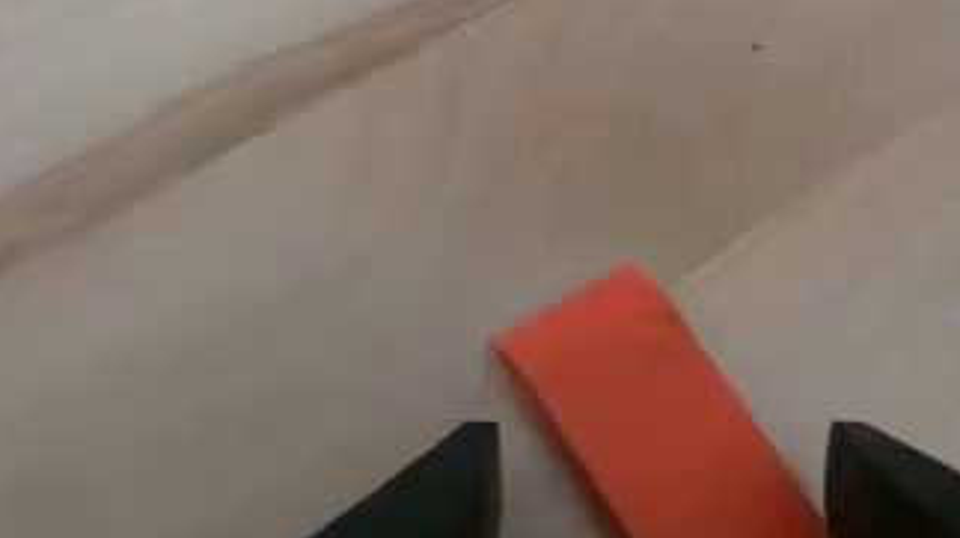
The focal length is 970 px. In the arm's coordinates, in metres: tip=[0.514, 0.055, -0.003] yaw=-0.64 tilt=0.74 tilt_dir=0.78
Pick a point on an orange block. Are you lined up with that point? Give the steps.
Orange block: at (670, 450)
Spot straight below the gripper: (657, 462)
Gap right in the picture ≈ 0.001 m
Gap up in the picture ≈ 0.001 m
Picture right, in the arm's axes = (cos(yaw), sin(yaw)) = (cos(-0.64), sin(-0.64)) = (0.802, -0.597)
Picture up, in the arm's axes = (-sin(yaw), cos(yaw)) = (0.597, 0.802)
Move = gap right · picture right + gap up · picture up = 0.001 · (0.802, -0.597) + 0.001 · (0.597, 0.802) = (0.001, 0.000) m
New position = tip + move = (0.514, 0.055) + (0.001, 0.000) = (0.515, 0.055) m
Length of the move = √(0.001² + 0.000²) = 0.001 m
Lined up (within 0.02 m)? 0.001 < 0.02, so yes
